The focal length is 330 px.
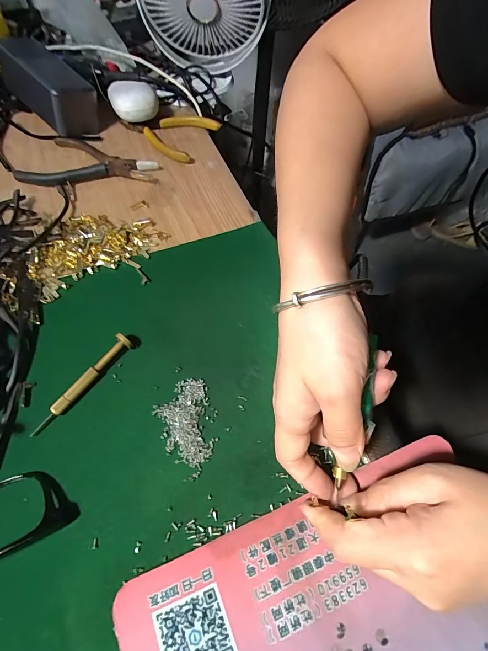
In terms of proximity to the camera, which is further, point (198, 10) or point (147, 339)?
point (198, 10)

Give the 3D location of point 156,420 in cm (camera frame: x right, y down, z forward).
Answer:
(-6.5, 7.0, 23.8)

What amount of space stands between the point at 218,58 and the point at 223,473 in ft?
1.805

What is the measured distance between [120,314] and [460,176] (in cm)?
125.0

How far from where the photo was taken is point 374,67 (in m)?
0.211

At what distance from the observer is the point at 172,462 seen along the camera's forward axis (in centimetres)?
22.4

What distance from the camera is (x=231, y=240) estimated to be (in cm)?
32.8

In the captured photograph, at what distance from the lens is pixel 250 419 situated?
240 mm

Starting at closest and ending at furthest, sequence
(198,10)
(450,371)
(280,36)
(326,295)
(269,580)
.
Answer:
(326,295) → (269,580) → (450,371) → (198,10) → (280,36)

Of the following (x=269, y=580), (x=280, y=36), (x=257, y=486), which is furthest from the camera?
(x=280, y=36)

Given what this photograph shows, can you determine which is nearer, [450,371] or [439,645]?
[439,645]

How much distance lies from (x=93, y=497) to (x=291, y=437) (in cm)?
14.0

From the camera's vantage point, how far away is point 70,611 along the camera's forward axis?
0.183 meters

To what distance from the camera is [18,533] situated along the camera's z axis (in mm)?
201

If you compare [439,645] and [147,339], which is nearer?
[439,645]

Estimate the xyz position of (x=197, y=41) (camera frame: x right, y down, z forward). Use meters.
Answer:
(-0.065, -0.387, 0.459)

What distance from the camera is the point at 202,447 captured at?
9.00 inches

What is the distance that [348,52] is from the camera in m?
0.222

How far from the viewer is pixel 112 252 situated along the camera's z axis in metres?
0.316

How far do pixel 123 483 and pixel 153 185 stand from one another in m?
0.306

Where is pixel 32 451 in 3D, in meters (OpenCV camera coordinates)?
(-0.150, 0.089, 0.226)

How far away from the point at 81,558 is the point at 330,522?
0.152 m

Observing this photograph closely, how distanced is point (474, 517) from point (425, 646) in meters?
0.089
